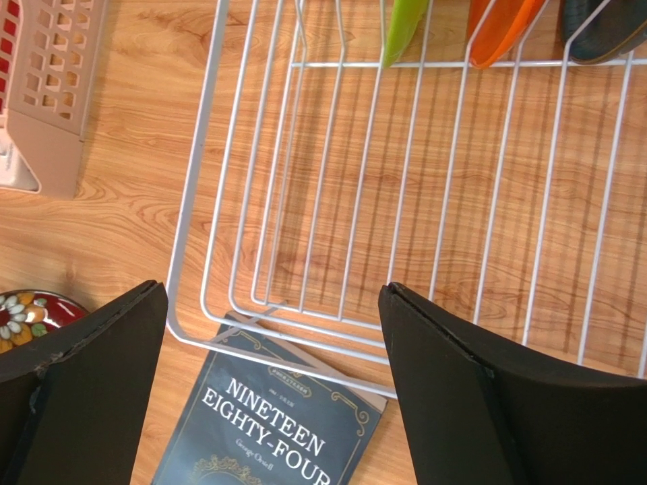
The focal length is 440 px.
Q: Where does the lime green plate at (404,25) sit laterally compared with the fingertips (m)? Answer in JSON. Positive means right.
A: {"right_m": 0.085}
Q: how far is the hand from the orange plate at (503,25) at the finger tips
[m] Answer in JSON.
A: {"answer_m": 0.217}
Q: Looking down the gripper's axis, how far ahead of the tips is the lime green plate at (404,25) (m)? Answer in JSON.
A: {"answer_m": 0.197}
